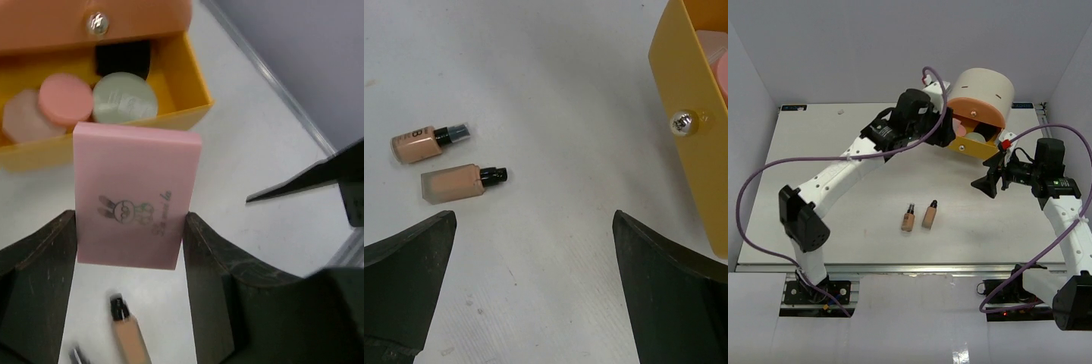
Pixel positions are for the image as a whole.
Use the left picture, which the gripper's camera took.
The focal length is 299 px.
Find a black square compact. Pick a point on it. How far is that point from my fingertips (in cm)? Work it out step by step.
Where the fingertips would meet: pixel (130, 218), depth ≈ 14.9 cm
Black square compact: pixel (123, 57), depth ≈ 35.5 cm
Ahead = object depth − fingertip depth = 35.5 − 14.9 = 20.6 cm
Right of the fingertips ≈ -1.6 cm
Down from the fingertips ≈ -16.9 cm
Total distance = √(ahead² + right² + down²) = √(20.6² + (-1.6)² + (-16.9)²) = 26.7 cm
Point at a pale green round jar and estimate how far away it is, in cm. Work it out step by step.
Position in the image: (124, 97)
Opposite edges: (93, 98), (156, 98)
Size in the image = 156 − 93 = 63 px
Actual size ≈ 7.3 cm
Depth = focal length × actual size / size in the image = 299 × 7.3 / 63 = 34.6 cm
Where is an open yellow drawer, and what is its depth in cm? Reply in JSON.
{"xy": [33, 154], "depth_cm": 28.0}
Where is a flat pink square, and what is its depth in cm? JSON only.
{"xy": [136, 190], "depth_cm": 12.7}
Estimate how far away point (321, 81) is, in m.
0.543
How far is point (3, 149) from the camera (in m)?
0.252
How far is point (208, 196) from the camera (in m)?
0.479
